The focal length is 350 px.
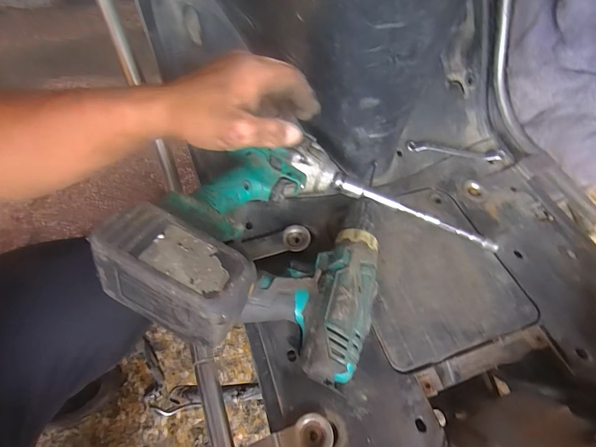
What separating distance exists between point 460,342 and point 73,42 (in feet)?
3.768

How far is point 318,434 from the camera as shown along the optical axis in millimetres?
296

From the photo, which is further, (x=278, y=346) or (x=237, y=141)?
(x=278, y=346)

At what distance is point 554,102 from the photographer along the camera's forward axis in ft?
1.502

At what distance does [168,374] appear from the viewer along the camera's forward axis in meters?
0.615

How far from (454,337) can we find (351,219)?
15.4cm

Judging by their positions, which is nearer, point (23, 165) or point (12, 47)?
point (23, 165)

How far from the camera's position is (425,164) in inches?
18.86

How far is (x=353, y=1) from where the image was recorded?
29.5cm

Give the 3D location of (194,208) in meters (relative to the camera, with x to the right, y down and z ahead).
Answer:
(-0.083, -0.012, 0.280)

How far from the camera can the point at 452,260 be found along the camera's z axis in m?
0.395

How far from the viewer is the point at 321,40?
32.8 cm

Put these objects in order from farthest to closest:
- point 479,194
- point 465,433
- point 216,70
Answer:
point 479,194
point 465,433
point 216,70

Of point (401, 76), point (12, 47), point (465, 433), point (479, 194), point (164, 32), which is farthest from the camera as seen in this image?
point (12, 47)

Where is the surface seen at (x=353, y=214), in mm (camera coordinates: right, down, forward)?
(59, -10, 374)

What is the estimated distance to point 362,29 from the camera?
31.4cm

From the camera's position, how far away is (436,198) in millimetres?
450

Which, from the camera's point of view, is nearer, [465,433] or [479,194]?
[465,433]

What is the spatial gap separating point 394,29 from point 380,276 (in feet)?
0.796

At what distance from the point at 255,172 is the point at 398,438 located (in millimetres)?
270

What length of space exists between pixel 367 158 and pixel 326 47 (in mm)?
150

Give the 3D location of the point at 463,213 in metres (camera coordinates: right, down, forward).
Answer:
(0.209, -0.012, 0.438)

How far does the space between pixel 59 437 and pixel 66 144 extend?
0.539 m
